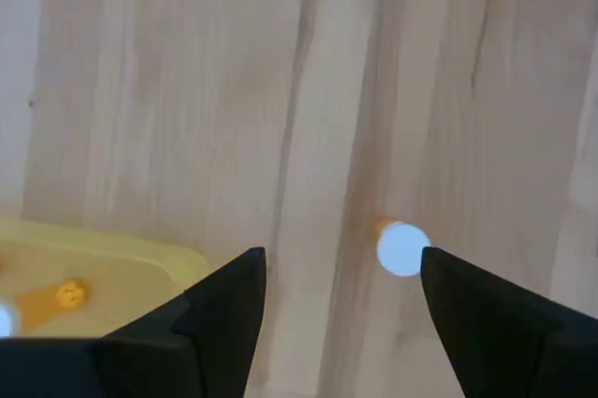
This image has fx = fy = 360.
Q1. To protect a centred gripper from the yellow bin at <134, 271>, on which side should a bumper pad go, left or right? Format: JSON
A1. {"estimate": "left"}

Q2. If the camera turned away from the white cap at <402, 242> by mistake, from which edge of the view would the white cap at <402, 242> leave, left or right? Format: JSON
A2. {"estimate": "right"}

